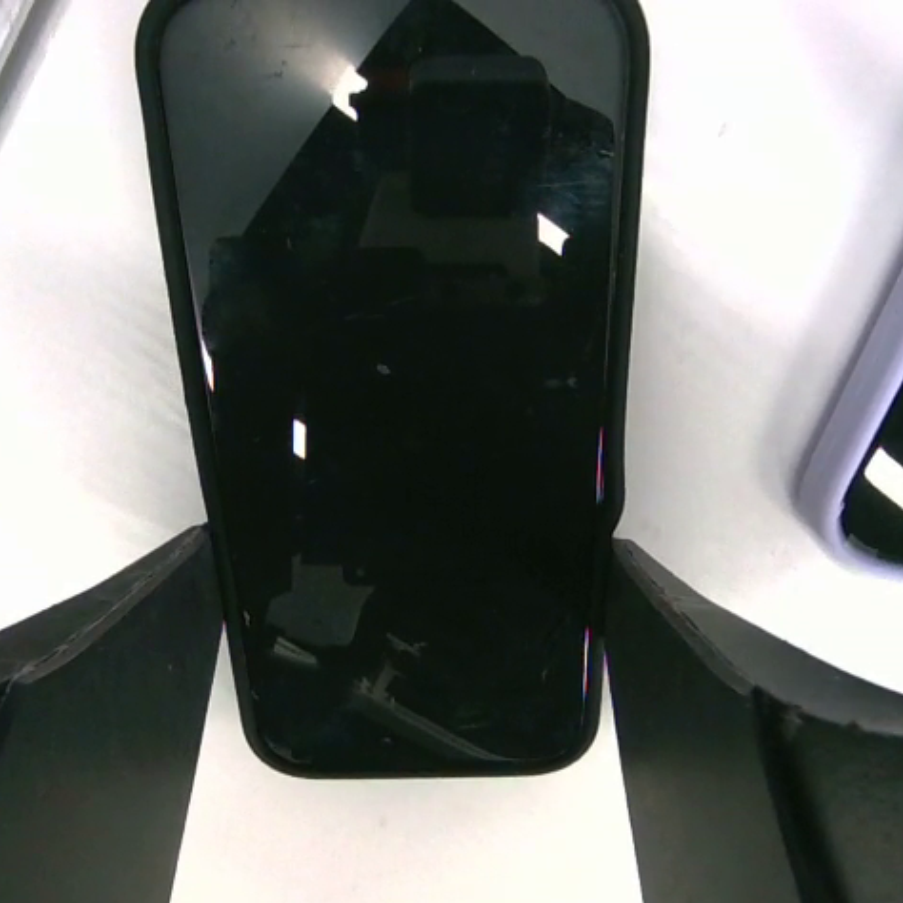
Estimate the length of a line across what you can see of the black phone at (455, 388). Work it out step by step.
Actual size ≈ 7.5 cm
Edges: (185, 388), (623, 388)
Size in the image = 623 - 185 = 438 px
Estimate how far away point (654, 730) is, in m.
0.107
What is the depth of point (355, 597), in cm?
14.1
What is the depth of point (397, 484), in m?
0.133
